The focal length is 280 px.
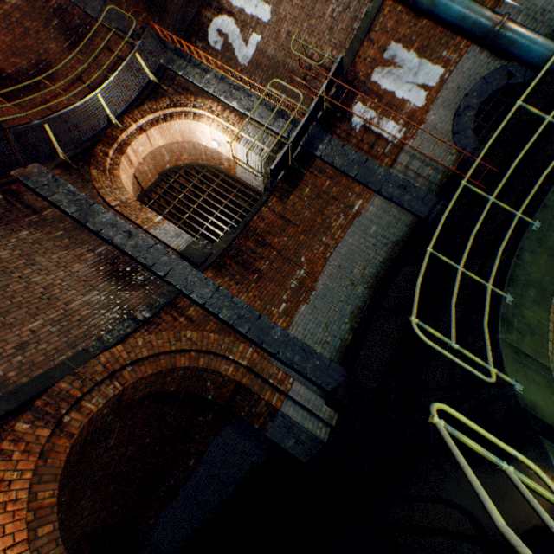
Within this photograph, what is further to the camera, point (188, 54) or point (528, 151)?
point (188, 54)

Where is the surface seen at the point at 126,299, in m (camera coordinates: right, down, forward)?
(-3.16, 0.48, 5.83)

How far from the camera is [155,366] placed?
511 cm

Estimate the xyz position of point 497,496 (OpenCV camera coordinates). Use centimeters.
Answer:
(222, 221, 279)

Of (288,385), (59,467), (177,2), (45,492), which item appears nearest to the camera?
(45,492)

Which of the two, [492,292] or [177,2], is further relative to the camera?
[177,2]

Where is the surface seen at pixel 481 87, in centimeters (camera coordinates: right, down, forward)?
(506, -467, 684)

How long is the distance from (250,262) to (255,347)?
2.30 metres

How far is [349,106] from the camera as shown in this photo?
793 cm

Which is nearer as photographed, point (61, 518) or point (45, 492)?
point (45, 492)

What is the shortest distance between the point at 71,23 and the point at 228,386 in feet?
38.1

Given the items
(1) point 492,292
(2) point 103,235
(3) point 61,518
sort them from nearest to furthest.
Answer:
(1) point 492,292, (2) point 103,235, (3) point 61,518

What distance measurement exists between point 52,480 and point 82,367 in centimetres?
153

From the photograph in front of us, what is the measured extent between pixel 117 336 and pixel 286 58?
8.65 meters

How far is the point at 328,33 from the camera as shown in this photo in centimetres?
763

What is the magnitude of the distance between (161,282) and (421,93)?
832cm

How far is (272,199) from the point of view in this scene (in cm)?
809

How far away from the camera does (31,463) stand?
323 centimetres

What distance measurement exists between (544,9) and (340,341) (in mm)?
8632

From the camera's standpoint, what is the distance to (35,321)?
477 cm

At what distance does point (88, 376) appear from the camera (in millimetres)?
4348

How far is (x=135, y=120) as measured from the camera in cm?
835

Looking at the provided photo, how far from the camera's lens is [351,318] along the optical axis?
7180mm
